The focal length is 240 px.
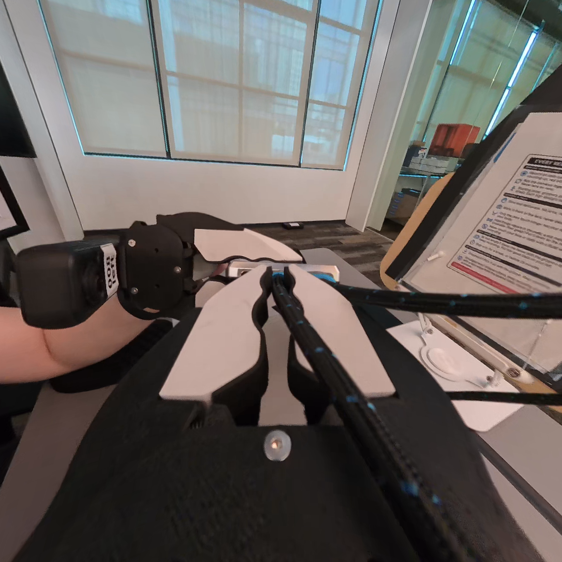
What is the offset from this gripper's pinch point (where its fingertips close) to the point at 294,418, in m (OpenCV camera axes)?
(0.021, 0.216, 0.212)

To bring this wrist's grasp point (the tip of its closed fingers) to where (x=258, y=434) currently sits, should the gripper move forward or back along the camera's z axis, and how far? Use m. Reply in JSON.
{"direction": "back", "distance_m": 0.093}

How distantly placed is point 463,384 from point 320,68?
11.010 ft

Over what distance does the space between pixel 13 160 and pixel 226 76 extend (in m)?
1.916

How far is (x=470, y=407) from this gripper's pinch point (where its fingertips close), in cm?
46.6

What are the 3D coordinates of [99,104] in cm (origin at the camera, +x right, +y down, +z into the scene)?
(-157.2, -152.9, 204.1)

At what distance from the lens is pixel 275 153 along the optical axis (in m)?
2.874

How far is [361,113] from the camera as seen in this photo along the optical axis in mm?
2988

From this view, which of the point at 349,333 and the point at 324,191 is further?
the point at 324,191

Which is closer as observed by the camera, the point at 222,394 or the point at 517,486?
the point at 222,394

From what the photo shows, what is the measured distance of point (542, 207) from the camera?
0.308 metres

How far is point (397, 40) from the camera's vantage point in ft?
8.552

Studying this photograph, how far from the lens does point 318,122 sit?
2901 mm

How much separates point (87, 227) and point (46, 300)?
2981 millimetres

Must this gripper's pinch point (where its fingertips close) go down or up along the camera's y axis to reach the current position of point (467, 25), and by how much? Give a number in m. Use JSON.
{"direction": "up", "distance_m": 3.279}

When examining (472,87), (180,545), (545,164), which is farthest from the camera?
(472,87)

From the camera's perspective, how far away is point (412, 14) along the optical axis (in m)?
2.433

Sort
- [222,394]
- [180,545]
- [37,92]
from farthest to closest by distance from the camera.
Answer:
[37,92] > [222,394] > [180,545]

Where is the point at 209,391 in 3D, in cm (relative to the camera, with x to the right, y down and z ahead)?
(-1.9, 3.0, 6.4)

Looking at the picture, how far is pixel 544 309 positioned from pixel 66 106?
2.986 m

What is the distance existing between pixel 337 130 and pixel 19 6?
2903 millimetres

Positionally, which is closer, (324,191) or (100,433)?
(100,433)

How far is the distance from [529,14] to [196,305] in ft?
19.445

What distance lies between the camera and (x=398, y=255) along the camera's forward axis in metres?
0.465

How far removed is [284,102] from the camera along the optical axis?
2640 millimetres

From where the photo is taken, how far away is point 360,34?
2.612m

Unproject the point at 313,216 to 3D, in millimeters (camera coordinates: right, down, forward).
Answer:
(486, -952, 3480)
